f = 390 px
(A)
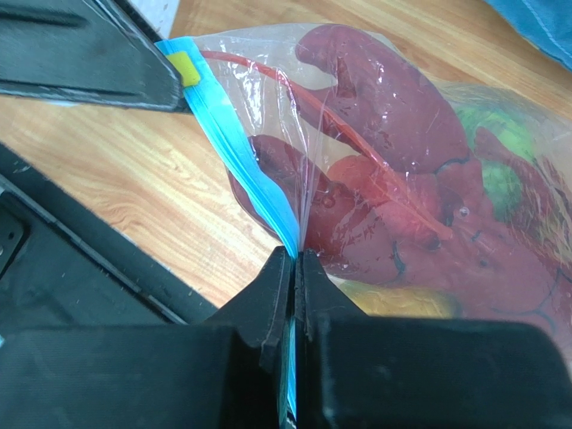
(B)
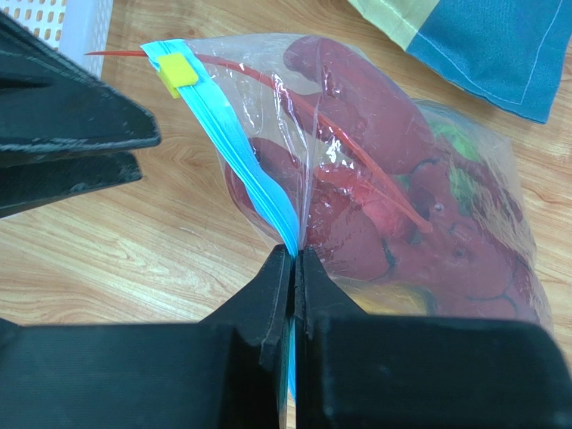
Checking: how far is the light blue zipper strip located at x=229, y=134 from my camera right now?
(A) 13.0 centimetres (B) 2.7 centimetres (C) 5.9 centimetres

A

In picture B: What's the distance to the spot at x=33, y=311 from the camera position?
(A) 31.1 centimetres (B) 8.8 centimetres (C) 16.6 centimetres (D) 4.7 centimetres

A

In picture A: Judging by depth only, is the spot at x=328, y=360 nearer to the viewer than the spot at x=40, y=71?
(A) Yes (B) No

A

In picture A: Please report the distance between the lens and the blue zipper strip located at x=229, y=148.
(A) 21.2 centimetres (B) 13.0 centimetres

B

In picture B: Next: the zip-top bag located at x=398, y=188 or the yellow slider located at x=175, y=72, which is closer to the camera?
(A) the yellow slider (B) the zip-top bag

A

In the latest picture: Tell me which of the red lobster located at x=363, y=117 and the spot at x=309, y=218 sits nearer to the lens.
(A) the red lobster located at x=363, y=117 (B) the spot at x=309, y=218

B

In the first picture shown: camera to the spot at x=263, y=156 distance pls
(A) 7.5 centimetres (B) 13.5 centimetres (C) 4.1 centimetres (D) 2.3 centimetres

B

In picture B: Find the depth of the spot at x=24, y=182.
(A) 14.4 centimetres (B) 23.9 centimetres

A

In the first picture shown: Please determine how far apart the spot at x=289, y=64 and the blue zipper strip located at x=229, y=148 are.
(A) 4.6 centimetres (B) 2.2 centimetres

A

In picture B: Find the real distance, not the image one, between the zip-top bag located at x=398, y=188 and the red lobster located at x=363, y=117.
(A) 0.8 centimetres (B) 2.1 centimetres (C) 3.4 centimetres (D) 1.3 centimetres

C

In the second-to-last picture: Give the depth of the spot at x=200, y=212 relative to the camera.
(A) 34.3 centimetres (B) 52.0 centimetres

A

